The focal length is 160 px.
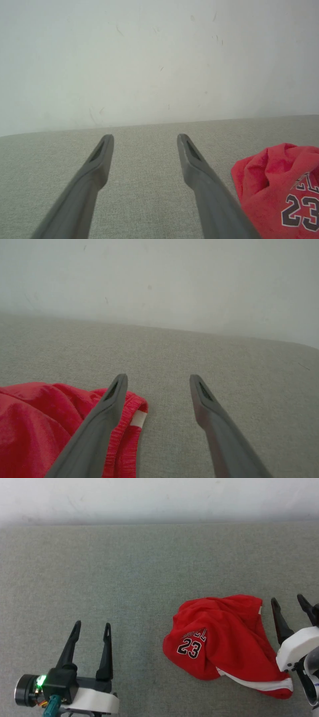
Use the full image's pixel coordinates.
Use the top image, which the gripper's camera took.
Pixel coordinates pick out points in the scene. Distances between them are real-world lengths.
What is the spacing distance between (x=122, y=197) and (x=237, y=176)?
0.549 feet

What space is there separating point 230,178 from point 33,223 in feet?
0.931

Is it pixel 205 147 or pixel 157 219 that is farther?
pixel 205 147

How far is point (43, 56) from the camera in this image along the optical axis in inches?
17.16

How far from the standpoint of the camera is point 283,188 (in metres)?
0.158

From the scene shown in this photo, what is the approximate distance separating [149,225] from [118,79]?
414 mm

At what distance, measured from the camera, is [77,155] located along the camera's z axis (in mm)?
306

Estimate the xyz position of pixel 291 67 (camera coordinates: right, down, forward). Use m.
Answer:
(0.447, -0.178, 0.561)

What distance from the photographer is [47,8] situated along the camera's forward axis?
1.277 ft

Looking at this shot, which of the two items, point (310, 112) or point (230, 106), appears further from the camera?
point (310, 112)

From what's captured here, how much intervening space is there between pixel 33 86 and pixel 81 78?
0.146 metres

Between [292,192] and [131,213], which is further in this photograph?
[131,213]

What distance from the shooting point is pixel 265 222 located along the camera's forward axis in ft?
0.514

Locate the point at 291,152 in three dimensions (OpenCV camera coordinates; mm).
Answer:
(152, 38, 187)

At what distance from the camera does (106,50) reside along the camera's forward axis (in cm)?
45.6

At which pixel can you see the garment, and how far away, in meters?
(298, 196), 0.163 meters

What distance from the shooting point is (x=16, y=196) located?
0.718ft

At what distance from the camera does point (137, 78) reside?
0.506 meters
